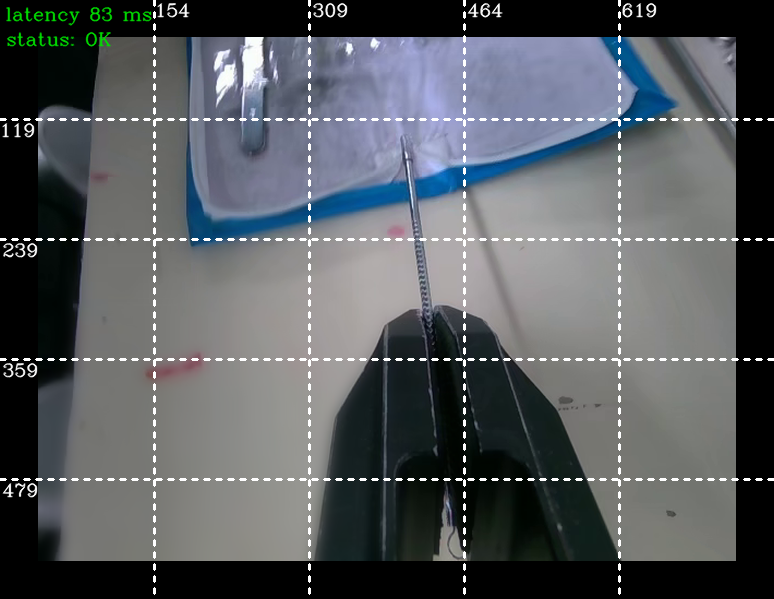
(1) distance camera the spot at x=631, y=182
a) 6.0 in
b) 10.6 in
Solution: a)
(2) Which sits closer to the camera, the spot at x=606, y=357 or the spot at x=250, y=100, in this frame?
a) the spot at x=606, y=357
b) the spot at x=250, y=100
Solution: a)
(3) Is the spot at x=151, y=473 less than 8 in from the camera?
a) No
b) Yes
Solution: b)
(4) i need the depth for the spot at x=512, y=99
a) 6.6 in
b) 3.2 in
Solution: a)
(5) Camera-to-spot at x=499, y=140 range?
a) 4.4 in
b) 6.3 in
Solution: b)
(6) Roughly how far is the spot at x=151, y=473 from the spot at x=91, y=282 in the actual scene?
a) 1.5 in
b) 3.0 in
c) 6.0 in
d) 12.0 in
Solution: b)
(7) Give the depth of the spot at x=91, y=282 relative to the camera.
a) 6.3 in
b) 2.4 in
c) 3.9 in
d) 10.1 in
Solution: a)
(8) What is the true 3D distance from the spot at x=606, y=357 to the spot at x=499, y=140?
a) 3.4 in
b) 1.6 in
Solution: a)
